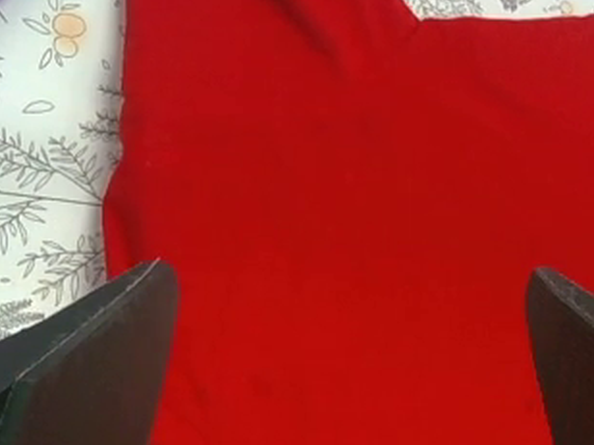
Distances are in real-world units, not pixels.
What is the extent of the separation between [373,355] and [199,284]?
85 mm

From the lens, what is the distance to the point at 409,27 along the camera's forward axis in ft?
1.26

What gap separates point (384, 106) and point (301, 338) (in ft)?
0.40

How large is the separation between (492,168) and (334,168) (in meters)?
0.09

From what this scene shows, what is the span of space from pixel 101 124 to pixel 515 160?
0.698 ft

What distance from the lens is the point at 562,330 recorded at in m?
0.12

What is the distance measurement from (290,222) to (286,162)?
0.03m

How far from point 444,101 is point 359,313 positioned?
12.3 centimetres

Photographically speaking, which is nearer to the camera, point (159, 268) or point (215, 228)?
point (159, 268)

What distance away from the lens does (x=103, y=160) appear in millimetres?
312

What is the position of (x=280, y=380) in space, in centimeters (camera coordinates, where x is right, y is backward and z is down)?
(-0.6, -31.8, 6.5)

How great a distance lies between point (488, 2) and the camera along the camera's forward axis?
1.372 ft

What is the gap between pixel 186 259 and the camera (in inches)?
12.30

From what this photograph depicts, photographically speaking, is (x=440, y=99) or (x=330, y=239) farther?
(x=440, y=99)

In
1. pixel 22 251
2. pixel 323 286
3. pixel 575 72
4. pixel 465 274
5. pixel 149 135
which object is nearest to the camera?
pixel 22 251

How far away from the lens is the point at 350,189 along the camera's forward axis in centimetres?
35.1

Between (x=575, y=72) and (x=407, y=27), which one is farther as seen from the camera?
(x=575, y=72)

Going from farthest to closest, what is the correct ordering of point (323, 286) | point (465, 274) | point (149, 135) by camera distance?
point (465, 274), point (323, 286), point (149, 135)

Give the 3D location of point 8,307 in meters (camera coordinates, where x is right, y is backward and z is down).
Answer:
(-0.106, -0.287, 0.031)

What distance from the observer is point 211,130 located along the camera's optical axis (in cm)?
32.8

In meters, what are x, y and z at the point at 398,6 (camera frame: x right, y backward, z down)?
(0.052, -0.380, -0.110)

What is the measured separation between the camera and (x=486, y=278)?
1.220 feet

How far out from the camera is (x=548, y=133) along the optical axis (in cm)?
41.0
